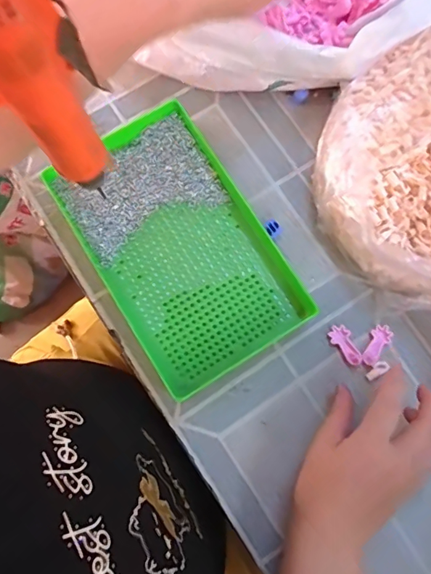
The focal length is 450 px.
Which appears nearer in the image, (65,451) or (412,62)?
(65,451)

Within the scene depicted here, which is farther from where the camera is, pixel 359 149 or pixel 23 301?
pixel 23 301

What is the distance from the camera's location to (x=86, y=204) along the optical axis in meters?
0.424

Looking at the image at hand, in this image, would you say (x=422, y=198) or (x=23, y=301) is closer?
(x=422, y=198)

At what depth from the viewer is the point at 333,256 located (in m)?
0.442

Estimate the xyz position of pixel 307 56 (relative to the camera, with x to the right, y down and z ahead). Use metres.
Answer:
(0.081, -0.204, 0.399)

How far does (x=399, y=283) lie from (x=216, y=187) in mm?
194

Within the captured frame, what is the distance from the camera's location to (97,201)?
0.424 meters

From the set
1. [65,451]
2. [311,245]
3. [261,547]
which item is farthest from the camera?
[311,245]

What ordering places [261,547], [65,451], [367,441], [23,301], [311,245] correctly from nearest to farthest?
[65,451] → [367,441] → [261,547] → [311,245] → [23,301]

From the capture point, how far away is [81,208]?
423 mm

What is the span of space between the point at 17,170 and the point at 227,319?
25.6cm

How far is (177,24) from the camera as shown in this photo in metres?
0.311

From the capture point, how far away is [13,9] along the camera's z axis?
0.523ft

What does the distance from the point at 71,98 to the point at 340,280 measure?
0.303 metres

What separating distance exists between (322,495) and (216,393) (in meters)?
0.124

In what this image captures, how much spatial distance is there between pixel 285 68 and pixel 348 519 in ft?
1.260

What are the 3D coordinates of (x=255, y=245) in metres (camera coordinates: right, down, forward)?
(0.038, -0.040, 0.431)

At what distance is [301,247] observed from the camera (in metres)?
0.446

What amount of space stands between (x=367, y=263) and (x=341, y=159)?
0.098 m

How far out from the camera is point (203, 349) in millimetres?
414

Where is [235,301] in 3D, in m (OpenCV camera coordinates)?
(0.019, 0.014, 0.422)

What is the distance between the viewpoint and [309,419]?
16.20 inches
